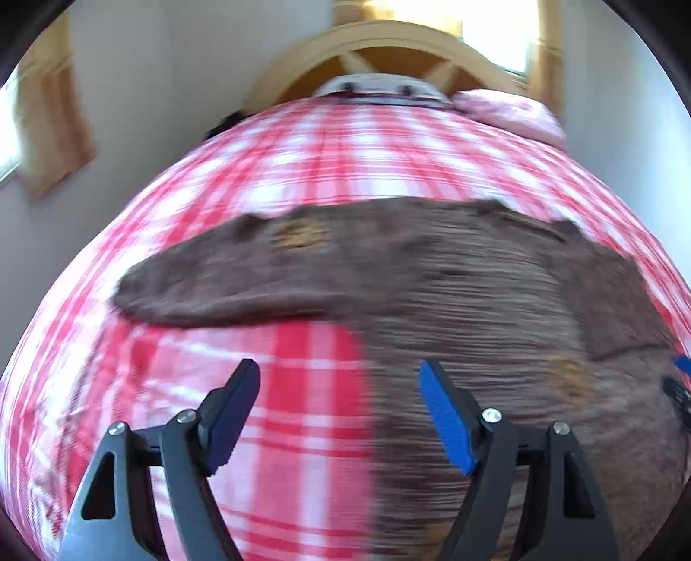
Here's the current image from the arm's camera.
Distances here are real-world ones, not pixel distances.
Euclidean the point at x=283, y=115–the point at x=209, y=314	97.5 cm.
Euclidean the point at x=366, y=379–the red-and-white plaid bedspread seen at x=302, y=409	4.3 cm.
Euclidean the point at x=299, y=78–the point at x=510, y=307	162.8 cm.
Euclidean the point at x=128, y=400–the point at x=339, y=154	47.0 cm.
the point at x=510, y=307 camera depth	18.0 cm.
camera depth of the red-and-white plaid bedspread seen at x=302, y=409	14.4 cm.
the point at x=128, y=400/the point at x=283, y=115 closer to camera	The point at x=128, y=400.
